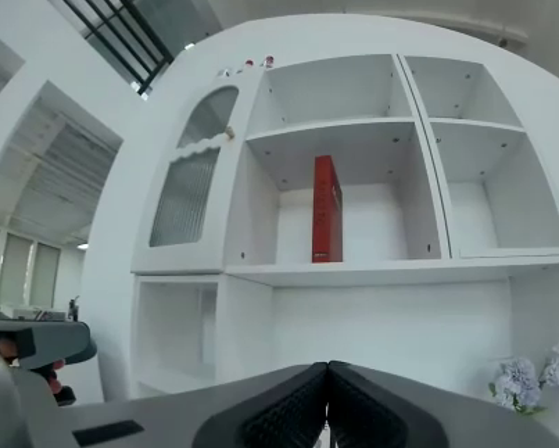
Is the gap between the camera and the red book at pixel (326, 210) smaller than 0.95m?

yes

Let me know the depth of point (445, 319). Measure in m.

0.384

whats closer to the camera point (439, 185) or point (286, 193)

point (439, 185)

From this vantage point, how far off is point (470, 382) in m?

0.292

